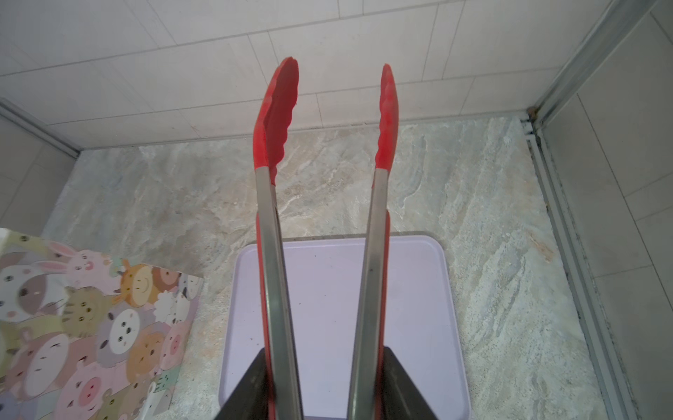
Along the gripper's pointing direction, the lilac tray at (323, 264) lies ahead of the fingertips by 29.8 centimetres.
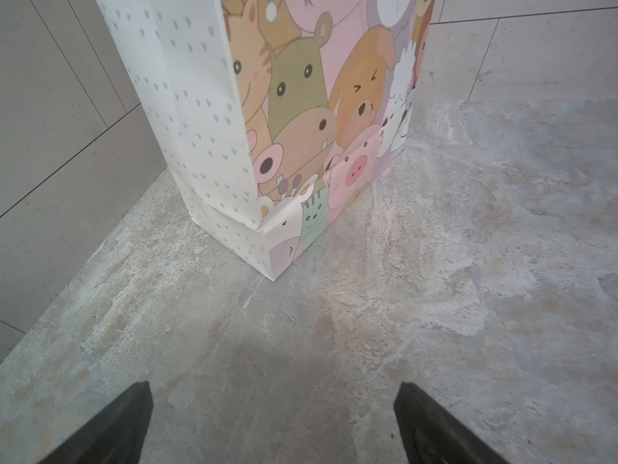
Along the gripper's pointing direction, the bag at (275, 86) lies ahead of the fingertips by 7.0 centimetres.
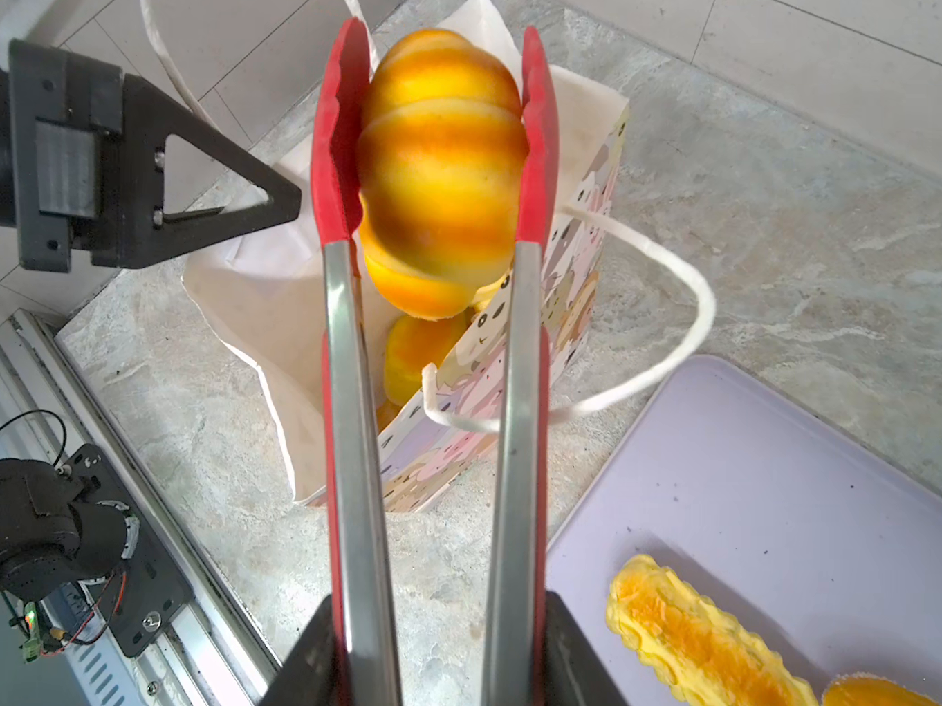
Along the gripper's pointing direction, the lilac tray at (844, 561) lies ahead of the fingertips by 18.5 centimetres.
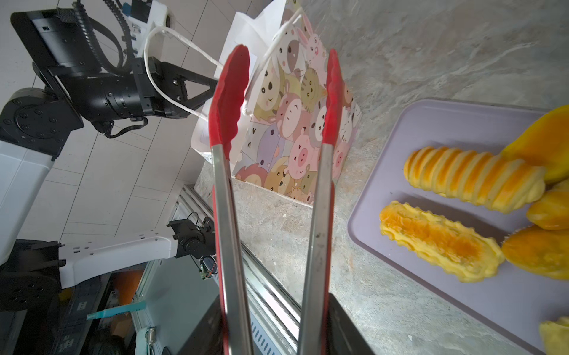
Along the gripper's pointing direction, the lilac tray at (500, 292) lies ahead of the fingertips by 11.4 centimetres.
